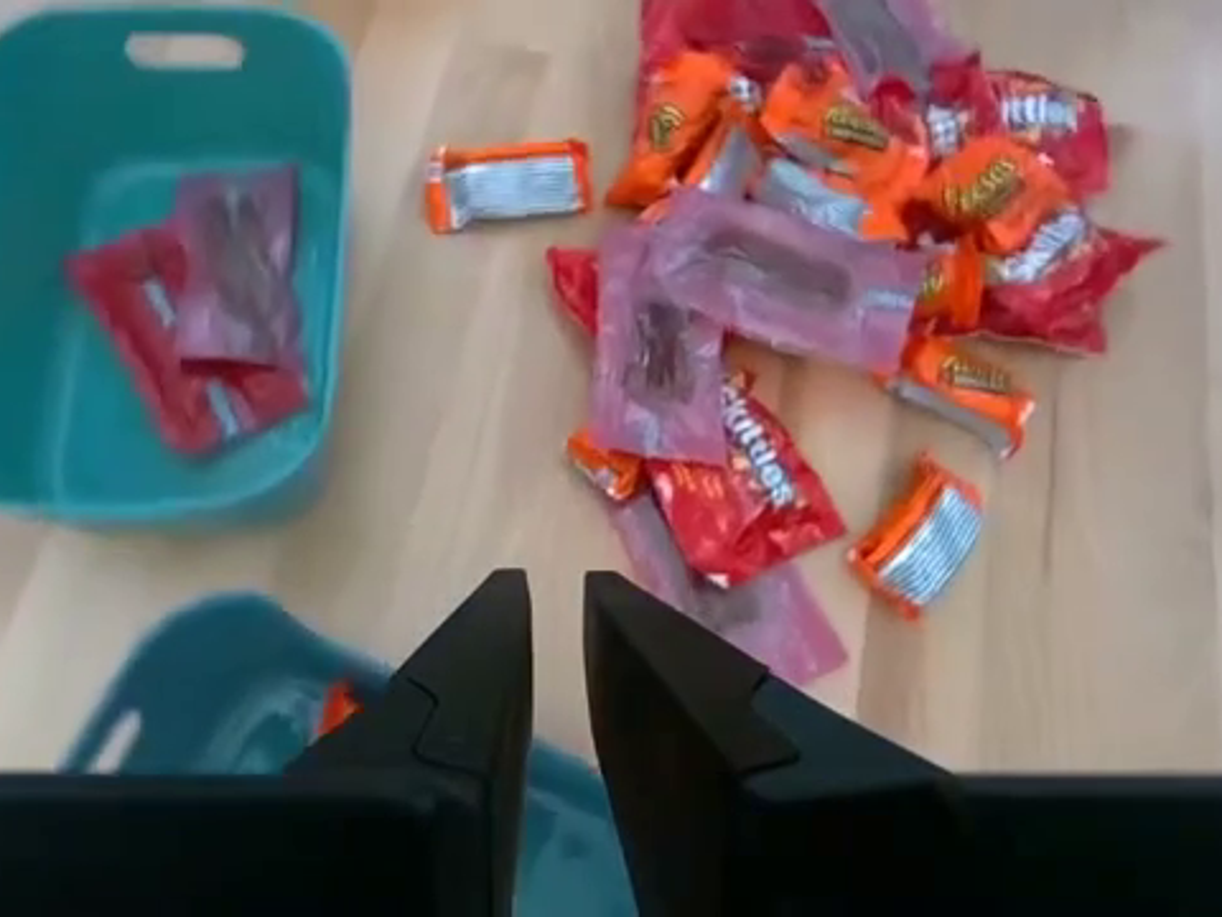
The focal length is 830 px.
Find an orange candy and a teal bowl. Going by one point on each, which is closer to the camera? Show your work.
Orange candy: at (991, 189), depth ≈ 36.8 cm
Teal bowl: at (19, 434), depth ≈ 32.7 cm
Depths: 32.7 < 36.8
Answer: teal bowl
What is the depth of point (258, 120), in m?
0.37
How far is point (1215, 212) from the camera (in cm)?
39.8
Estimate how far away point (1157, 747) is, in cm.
31.6
